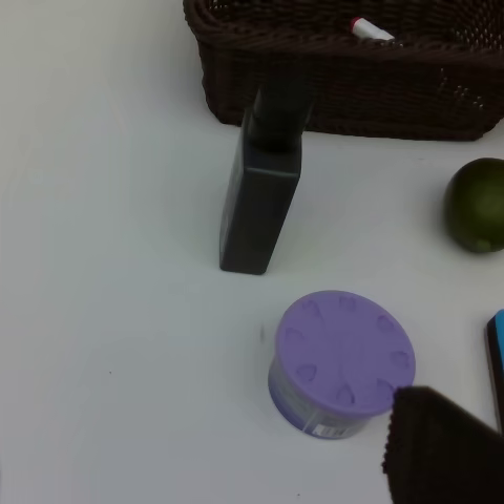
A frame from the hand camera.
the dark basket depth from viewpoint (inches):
18.5
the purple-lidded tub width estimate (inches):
3.3
